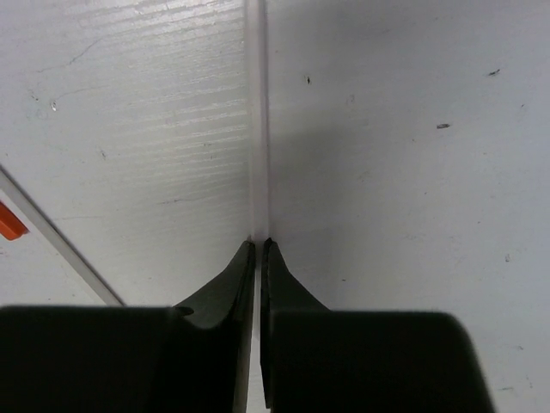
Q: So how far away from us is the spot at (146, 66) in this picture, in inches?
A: about 4.4 inches
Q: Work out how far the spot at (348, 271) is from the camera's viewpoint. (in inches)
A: about 6.1 inches
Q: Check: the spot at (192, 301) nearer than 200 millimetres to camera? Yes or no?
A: yes
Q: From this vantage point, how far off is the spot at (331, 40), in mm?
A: about 107 millimetres
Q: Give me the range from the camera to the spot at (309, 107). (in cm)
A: about 11.8 centimetres
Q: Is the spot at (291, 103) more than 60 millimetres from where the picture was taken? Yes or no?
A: yes
